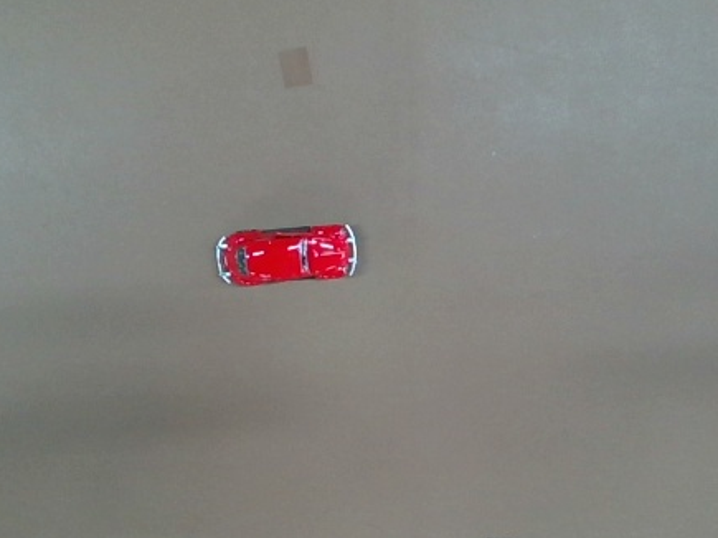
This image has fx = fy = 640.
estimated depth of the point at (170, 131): 52.5 cm.
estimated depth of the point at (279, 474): 57.6 cm.
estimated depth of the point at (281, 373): 56.1 cm.
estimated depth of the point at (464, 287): 55.5 cm.
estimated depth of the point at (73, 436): 56.3 cm.
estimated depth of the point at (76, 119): 52.0 cm.
